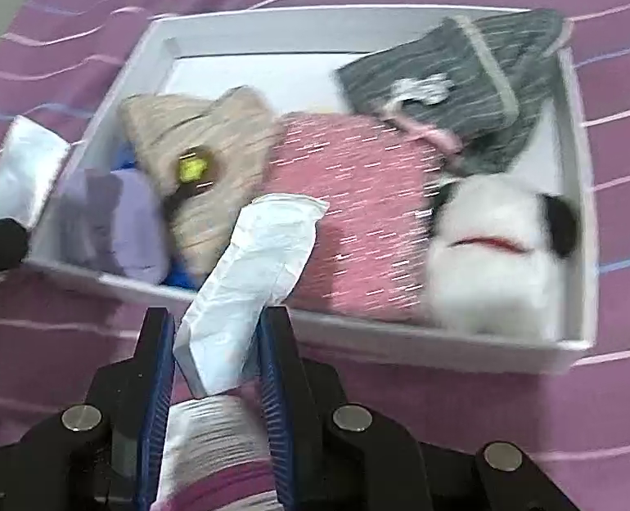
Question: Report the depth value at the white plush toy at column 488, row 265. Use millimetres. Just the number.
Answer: 184

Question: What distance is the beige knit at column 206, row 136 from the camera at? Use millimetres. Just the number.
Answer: 227

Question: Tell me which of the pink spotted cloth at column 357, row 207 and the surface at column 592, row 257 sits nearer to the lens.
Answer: surface at column 592, row 257

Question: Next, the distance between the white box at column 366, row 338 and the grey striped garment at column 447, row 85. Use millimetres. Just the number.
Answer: 121

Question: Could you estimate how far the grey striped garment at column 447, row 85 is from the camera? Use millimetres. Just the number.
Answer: 221

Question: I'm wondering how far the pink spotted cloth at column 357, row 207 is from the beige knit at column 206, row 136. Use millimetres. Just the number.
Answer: 80

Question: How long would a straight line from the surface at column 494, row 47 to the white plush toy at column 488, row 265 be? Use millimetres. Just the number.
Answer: 109

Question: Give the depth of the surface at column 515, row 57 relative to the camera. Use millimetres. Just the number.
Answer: 212

